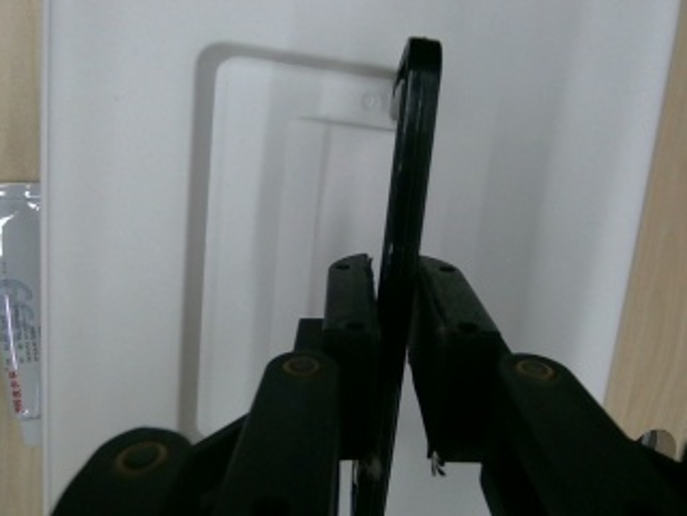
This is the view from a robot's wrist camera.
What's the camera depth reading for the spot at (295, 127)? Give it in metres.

0.127

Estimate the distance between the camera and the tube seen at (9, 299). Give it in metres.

0.231

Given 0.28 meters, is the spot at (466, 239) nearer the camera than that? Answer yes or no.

yes

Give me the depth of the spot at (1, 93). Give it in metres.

0.225

